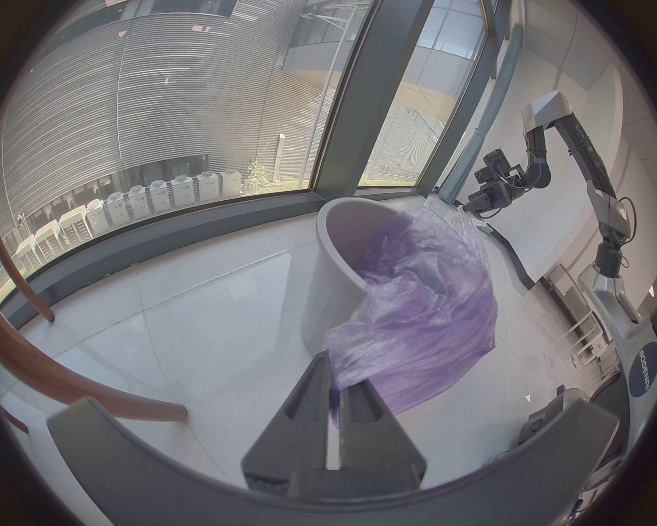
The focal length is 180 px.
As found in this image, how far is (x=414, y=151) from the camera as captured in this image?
3.715 feet

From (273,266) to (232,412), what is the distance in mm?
321

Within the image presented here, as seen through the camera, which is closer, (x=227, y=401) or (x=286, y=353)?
(x=227, y=401)

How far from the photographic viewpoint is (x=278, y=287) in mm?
396

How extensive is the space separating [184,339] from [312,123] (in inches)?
26.97

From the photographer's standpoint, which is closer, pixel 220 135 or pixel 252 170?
pixel 220 135

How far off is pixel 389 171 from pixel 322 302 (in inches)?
46.67

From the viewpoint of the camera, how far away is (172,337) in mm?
237

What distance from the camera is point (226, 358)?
253 millimetres

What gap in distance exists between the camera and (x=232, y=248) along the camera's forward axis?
43.4 centimetres

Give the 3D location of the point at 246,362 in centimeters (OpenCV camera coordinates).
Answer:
(-13.7, 16.7, 26.1)

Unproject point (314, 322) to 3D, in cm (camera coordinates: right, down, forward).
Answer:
(-1.8, 8.2, 23.8)

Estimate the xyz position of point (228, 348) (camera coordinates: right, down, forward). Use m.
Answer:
(-0.173, 0.148, 0.265)

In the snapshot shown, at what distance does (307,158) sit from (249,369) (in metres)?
0.658

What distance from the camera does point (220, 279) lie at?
358 mm

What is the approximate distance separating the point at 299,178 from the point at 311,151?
11.2 centimetres

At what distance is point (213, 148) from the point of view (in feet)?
1.193

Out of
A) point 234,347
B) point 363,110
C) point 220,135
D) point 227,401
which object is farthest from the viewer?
point 363,110

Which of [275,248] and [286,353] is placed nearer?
[286,353]

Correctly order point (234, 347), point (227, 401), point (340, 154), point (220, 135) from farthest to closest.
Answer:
point (340, 154), point (220, 135), point (234, 347), point (227, 401)

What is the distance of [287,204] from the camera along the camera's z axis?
0.574 m

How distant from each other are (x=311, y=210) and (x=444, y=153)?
5.206 ft

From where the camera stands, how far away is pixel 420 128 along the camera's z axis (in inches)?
38.17
